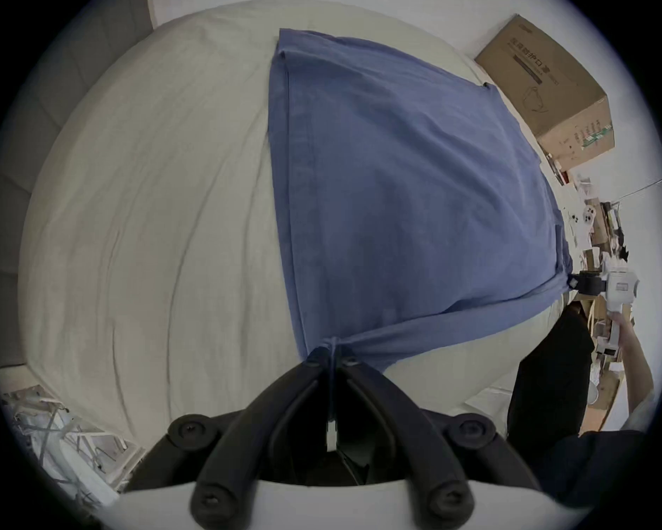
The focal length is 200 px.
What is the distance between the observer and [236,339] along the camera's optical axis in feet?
0.36

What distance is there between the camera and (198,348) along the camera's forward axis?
10.3 cm

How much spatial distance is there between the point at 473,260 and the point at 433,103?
0.648ft

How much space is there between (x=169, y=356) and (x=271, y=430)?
0.341 feet

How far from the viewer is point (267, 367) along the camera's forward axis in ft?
0.37

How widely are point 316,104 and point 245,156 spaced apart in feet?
0.30

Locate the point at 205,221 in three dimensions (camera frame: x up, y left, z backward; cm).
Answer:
(3.0, 8.4, -11.5)

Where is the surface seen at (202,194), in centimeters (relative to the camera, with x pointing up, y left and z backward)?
(5.0, 9.1, -11.7)

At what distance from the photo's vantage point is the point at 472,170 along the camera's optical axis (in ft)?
0.53

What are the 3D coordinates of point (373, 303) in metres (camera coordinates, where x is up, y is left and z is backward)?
(-0.027, -0.030, -0.136)

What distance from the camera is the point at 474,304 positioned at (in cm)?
15.0

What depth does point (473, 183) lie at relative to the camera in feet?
0.53

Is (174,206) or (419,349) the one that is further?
(419,349)

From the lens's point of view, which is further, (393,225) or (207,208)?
(393,225)

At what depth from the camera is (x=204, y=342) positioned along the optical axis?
10.5cm

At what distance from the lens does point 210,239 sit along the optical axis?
0.11 m

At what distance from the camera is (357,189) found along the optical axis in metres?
0.14

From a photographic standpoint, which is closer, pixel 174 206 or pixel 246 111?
pixel 174 206

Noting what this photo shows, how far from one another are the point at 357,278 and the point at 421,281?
5.1 centimetres

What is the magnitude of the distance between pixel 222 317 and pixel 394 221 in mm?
138

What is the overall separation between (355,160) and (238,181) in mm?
92
